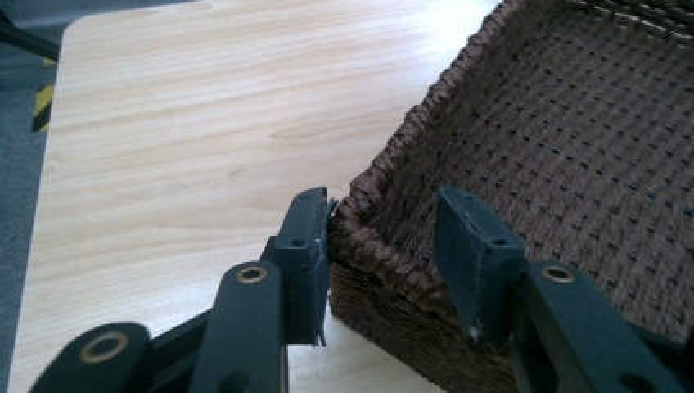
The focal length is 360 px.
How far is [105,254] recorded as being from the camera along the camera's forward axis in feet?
0.733

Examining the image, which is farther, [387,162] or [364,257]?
[387,162]

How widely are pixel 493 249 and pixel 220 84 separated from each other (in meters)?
0.280

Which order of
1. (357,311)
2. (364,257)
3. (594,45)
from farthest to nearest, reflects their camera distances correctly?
1. (594,45)
2. (357,311)
3. (364,257)

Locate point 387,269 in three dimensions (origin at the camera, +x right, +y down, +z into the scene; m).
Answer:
(0.012, 0.022, 0.108)

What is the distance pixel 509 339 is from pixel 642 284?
191mm

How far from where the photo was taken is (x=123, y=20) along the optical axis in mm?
330

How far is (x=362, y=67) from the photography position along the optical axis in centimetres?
30.8

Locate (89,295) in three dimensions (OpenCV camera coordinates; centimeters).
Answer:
(-15.5, 5.9, 21.1)

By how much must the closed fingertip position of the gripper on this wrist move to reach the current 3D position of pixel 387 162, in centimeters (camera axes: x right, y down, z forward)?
(0.7, -2.2, 3.6)

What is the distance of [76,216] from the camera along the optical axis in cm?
23.5

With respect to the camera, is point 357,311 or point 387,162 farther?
point 357,311

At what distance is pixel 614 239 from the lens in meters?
0.221

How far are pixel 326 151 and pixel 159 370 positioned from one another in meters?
0.215

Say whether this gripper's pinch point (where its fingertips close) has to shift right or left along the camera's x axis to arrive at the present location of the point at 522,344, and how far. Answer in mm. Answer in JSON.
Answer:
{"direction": "right", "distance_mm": 26}

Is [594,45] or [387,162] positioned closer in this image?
[387,162]

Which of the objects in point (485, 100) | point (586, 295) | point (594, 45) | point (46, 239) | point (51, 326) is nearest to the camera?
point (586, 295)

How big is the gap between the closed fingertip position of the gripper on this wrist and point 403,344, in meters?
0.092

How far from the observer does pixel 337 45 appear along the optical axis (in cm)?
32.1

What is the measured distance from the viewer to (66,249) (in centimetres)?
22.4

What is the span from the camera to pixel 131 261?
0.728 ft

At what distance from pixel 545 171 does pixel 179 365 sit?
0.253 metres

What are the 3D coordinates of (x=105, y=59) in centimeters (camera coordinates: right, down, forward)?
(-21.0, -11.9, 30.6)

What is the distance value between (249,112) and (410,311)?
0.692ft

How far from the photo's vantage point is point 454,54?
12.57 inches

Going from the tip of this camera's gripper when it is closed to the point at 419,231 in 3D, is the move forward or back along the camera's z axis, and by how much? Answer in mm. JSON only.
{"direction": "forward", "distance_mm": 106}

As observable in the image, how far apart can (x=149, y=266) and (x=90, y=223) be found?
0.054 meters
